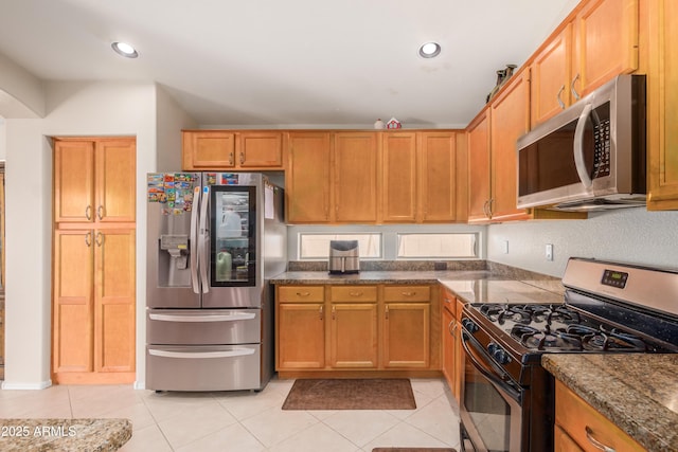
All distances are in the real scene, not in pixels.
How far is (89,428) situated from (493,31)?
2669mm

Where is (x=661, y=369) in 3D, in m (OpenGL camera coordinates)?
(0.98, -0.44, -0.96)

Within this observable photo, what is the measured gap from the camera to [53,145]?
8.98 ft

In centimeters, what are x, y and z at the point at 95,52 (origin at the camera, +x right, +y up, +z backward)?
(-180, 128, -233)

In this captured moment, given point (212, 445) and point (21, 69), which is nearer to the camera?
point (212, 445)

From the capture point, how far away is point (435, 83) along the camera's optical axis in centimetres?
263

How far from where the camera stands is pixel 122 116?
2691 millimetres

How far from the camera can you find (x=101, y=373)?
273 centimetres

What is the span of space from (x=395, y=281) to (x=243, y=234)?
1.35 m

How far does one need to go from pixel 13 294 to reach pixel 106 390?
3.68 feet

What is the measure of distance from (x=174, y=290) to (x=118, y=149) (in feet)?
4.43

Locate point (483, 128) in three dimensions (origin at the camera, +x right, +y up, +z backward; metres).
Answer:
(1.18, 0.80, -2.58)

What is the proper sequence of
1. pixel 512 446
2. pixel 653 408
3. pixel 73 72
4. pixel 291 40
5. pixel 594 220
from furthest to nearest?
pixel 73 72, pixel 291 40, pixel 594 220, pixel 512 446, pixel 653 408

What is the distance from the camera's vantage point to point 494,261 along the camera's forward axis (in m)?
3.15

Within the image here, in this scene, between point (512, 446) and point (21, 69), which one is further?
point (21, 69)

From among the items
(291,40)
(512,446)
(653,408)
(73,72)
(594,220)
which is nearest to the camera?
(653,408)

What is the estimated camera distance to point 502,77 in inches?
92.3

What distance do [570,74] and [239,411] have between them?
114 inches

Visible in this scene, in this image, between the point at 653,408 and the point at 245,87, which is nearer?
the point at 653,408

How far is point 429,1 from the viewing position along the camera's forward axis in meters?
1.82

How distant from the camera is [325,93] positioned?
2809mm

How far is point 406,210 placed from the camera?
3105mm

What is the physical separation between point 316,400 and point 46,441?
2102 millimetres
